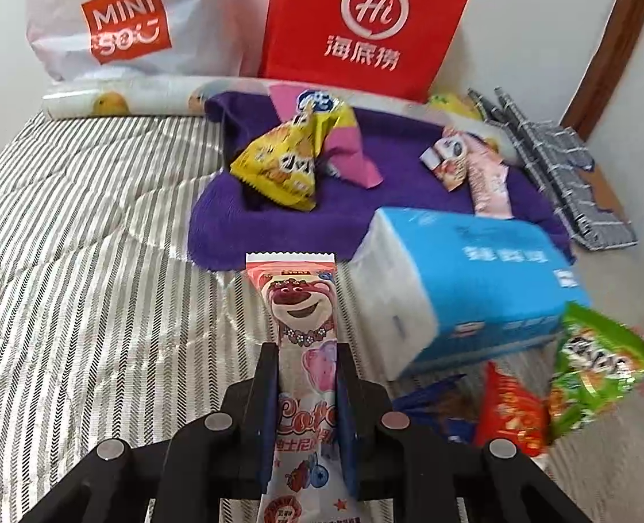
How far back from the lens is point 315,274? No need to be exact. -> 14 centimeters.
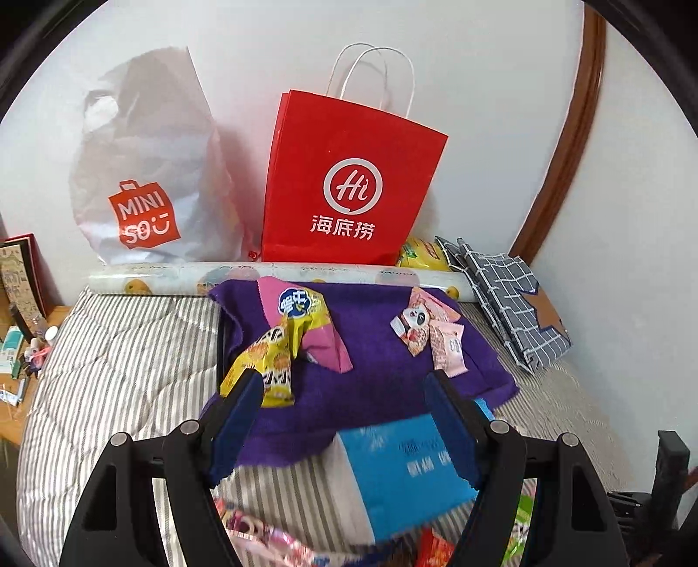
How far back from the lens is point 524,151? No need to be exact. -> 46 centimeters.
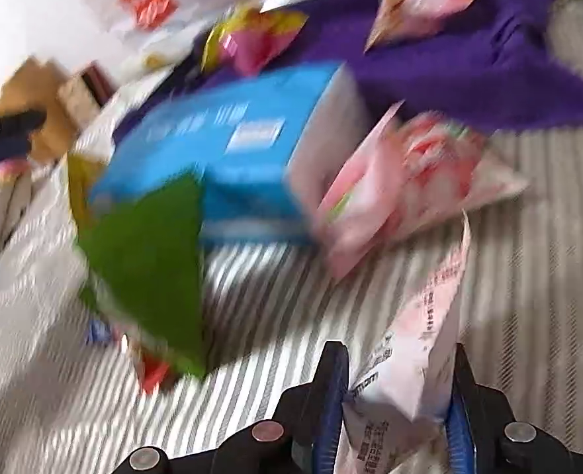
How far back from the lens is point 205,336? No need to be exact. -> 20 centimeters.
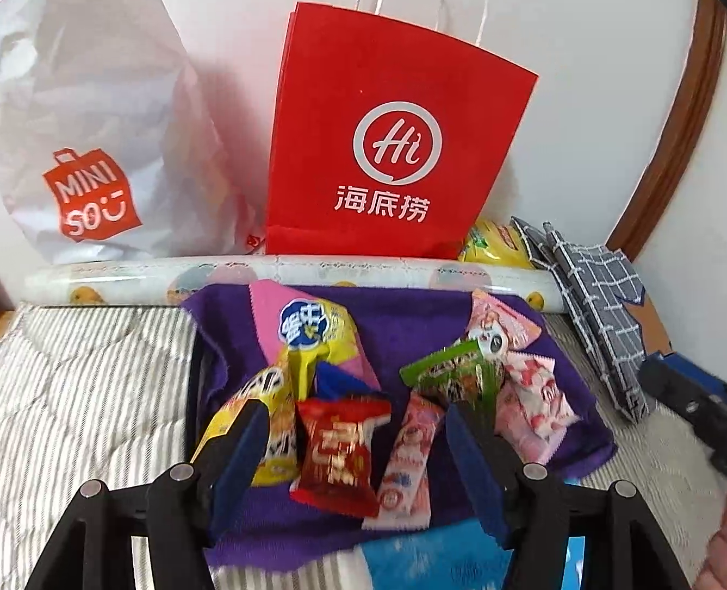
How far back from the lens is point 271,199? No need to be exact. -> 30 centimeters.
